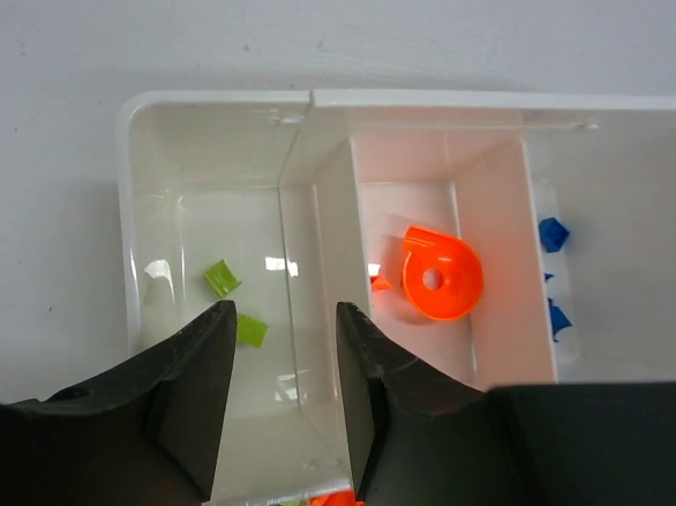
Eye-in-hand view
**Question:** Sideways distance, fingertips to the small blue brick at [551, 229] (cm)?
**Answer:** 15.8 to the right

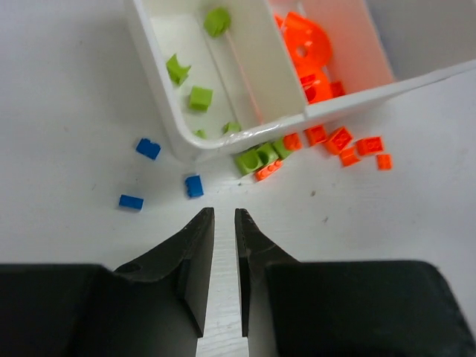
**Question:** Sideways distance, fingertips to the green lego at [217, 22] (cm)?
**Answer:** 1.2 to the left

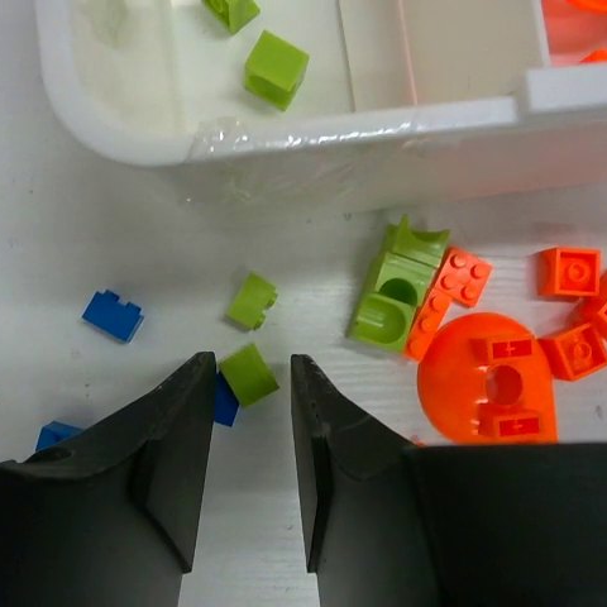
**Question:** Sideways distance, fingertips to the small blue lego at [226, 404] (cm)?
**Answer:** 1.0 to the left

